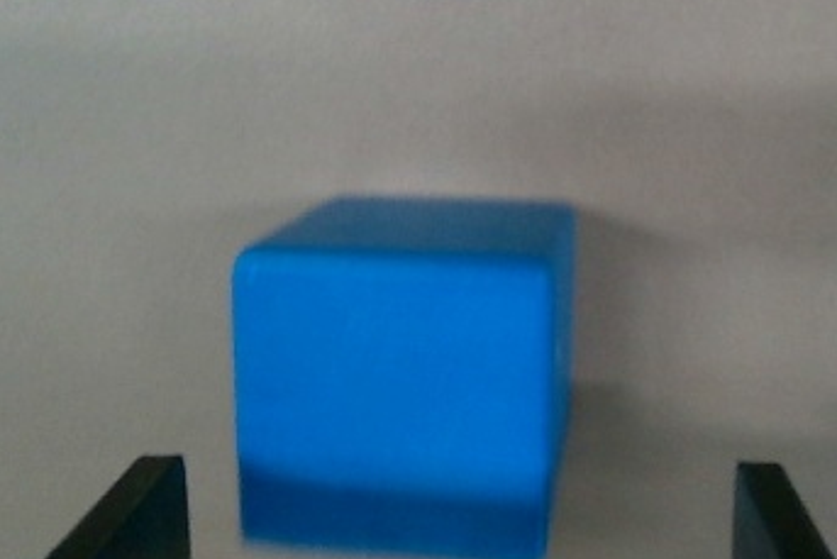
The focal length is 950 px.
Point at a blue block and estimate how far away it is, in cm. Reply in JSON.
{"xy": [398, 374], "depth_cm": 14.0}
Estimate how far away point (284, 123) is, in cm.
18.6
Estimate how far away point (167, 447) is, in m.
0.198
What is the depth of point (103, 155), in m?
0.191
